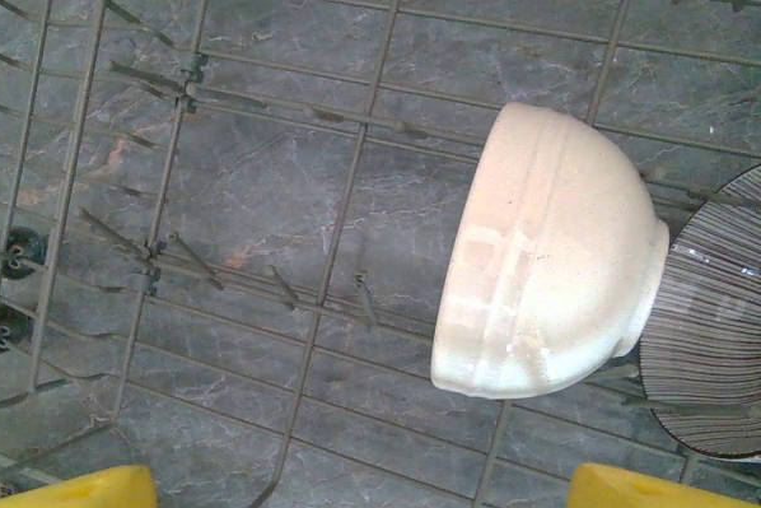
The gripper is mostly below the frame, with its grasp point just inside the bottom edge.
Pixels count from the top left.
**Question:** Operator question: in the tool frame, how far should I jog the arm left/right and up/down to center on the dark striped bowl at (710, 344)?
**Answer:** 15.6 cm right; 4.1 cm down

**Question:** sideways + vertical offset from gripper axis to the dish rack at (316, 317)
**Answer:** 2.4 cm left; 5.4 cm down

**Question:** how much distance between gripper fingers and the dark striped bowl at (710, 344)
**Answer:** 20.1 cm

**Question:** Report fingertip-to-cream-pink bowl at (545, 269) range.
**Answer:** 8.8 cm

